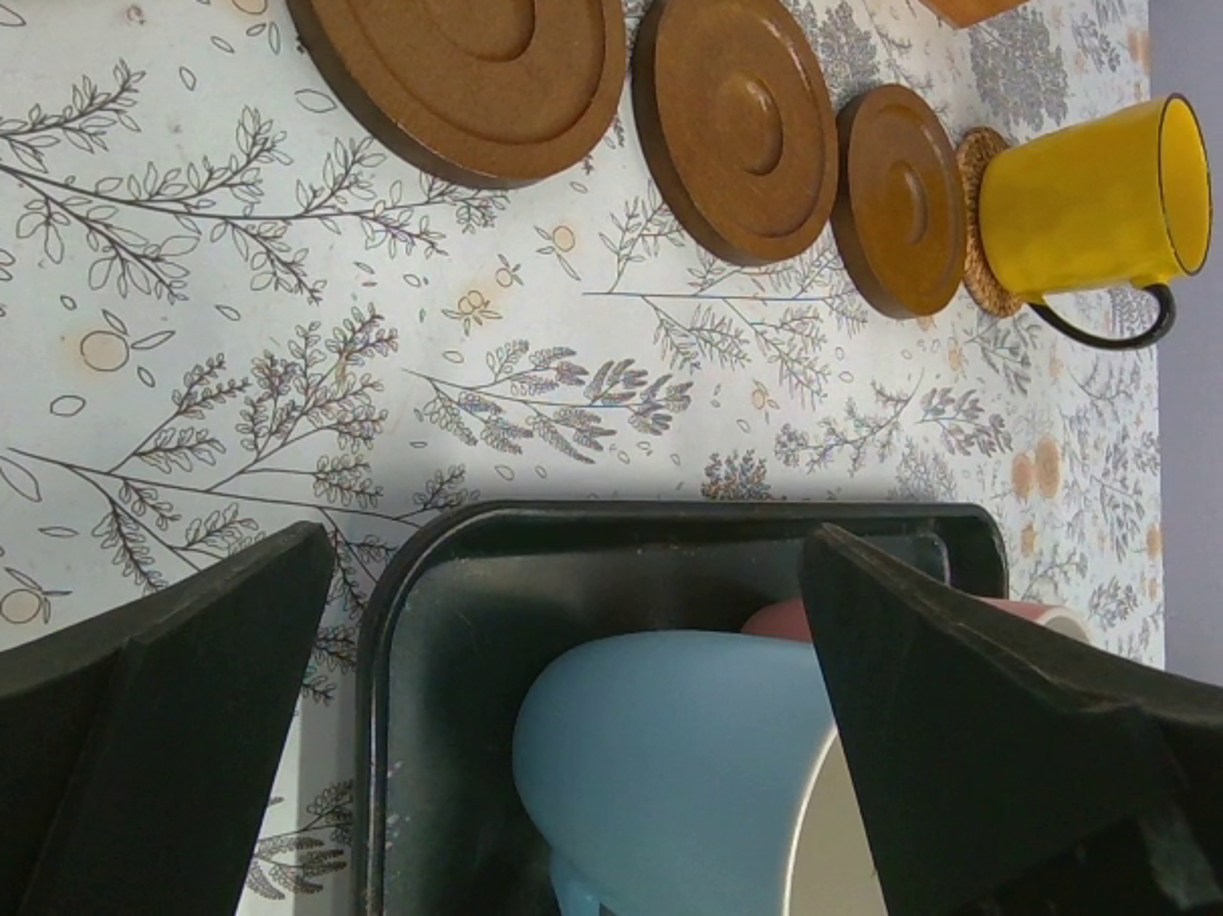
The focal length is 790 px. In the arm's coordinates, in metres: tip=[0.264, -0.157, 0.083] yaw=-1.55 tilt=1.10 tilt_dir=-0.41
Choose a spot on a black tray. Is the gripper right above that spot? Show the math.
Black tray: pixel (499, 588)
Going straight down, the gripper lands at: (427, 531)
Gap right in the image ≈ 0.036 m
Gap up in the image ≈ -0.019 m
Image right, in the arm's axes = (cos(yaw), sin(yaw)) = (cos(-1.55), sin(-1.55)) = (0.021, -1.000)
Image up, in the arm's axes = (-sin(yaw), cos(yaw)) = (1.000, 0.021)
Move = gap right × image right + gap up × image up = 0.036 × (0.021, -1.000) + (-0.019) × (1.000, 0.021) = (-0.018, -0.036) m
New position = tip + move = (0.264, -0.157) + (-0.018, -0.036) = (0.246, -0.193) m
Distance to move = √((-0.018)² + (-0.036)²) = 0.040 m
Lined up (within 0.02 m)? 0.040 ≥ 0.02, so no
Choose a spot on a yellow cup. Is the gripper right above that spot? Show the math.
Yellow cup: pixel (1098, 204)
Going straight down, the gripper lands at: (427, 531)
Gap right in the image ≈ 0.328 m
Gap up in the image ≈ 0.148 m
Image right, in the arm's axes = (cos(yaw), sin(yaw)) = (cos(-1.55), sin(-1.55)) = (0.021, -1.000)
Image up, in the arm's axes = (-sin(yaw), cos(yaw)) = (1.000, 0.021)
Move = gap right × image right + gap up × image up = 0.328 × (0.021, -1.000) + 0.148 × (1.000, 0.021) = (0.155, -0.325) m
New position = tip + move = (0.264, -0.157) + (0.155, -0.325) = (0.419, -0.482) m
Distance to move = √(0.155² + (-0.325)²) = 0.360 m
Lined up (within 0.02 m)? 0.360 ≥ 0.02, so no
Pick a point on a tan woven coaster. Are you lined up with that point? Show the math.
Tan woven coaster: pixel (983, 144)
Going straight down, the gripper lands at: (427, 531)
Gap right in the image ≈ 0.348 m
Gap up in the image ≈ 0.206 m
Image right, in the arm's axes = (cos(yaw), sin(yaw)) = (cos(-1.55), sin(-1.55)) = (0.021, -1.000)
Image up, in the arm's axes = (-sin(yaw), cos(yaw)) = (1.000, 0.021)
Move = gap right × image right + gap up × image up = 0.348 × (0.021, -1.000) + 0.206 × (1.000, 0.021) = (0.213, -0.344) m
New position = tip + move = (0.264, -0.157) + (0.213, -0.344) = (0.477, -0.501) m
Distance to move = √(0.213² + (-0.344)²) = 0.405 m
Lined up (within 0.02 m)? 0.405 ≥ 0.02, so no
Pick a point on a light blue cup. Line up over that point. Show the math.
Light blue cup: pixel (683, 775)
Going straight down, the gripper lands at: (427, 531)
Gap right in the image ≈ 0.033 m
Gap up in the image ≈ -0.052 m
Image right, in the arm's axes = (cos(yaw), sin(yaw)) = (cos(-1.55), sin(-1.55)) = (0.021, -1.000)
Image up, in the arm's axes = (-sin(yaw), cos(yaw)) = (1.000, 0.021)
Move = gap right × image right + gap up × image up = 0.033 × (0.021, -1.000) + (-0.052) × (1.000, 0.021) = (-0.051, -0.034) m
New position = tip + move = (0.264, -0.157) + (-0.051, -0.034) = (0.213, -0.191) m
Distance to move = √((-0.051)² + (-0.034)²) = 0.061 m
Lined up to begin with (within 0.02 m)? 0.061 ≥ 0.02, so no
